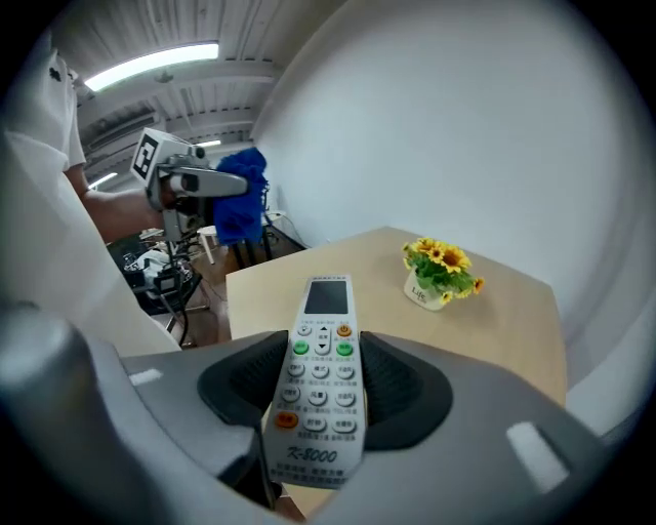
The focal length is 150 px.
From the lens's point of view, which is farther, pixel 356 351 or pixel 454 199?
pixel 454 199

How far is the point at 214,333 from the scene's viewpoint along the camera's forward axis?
3.391 ft

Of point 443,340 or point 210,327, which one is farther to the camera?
point 210,327

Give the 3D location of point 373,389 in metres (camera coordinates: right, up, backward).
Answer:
(0.026, -0.074, -0.070)

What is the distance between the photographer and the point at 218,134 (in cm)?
301.4

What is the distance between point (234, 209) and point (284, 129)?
237.7 centimetres

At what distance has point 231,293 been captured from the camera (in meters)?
0.433

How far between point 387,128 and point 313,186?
97.1 centimetres

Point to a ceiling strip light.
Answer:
(154, 64)

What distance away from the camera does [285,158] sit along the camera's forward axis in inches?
75.16

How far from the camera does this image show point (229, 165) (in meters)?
0.160

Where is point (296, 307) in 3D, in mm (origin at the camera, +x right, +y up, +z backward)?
(-80, -123, -373)

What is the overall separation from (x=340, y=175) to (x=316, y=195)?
436mm

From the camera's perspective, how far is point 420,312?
0.315 meters

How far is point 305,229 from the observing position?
1930 mm

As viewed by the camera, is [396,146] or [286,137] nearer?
[396,146]

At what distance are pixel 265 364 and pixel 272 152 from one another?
118.96 inches

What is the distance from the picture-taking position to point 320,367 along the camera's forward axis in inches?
3.12
